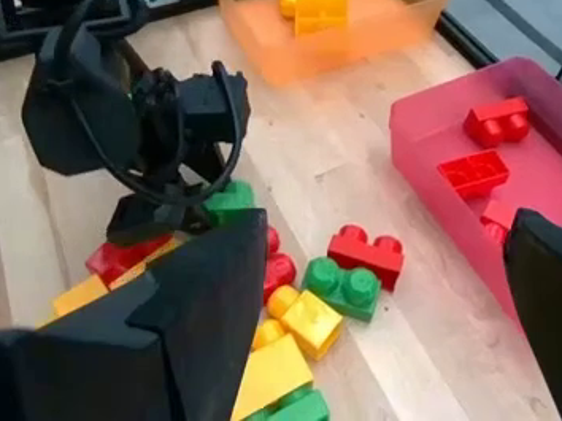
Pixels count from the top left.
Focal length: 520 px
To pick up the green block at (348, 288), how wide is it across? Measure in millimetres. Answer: approx. 31 mm
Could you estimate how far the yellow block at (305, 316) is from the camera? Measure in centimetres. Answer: approx. 39.4 cm
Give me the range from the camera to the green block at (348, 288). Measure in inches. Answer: approx. 16.0 in
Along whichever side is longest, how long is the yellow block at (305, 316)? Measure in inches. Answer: approx. 2.4 in
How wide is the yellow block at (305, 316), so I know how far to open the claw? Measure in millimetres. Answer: approx. 33 mm
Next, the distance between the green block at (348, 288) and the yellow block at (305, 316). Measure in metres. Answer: approx. 0.040 m
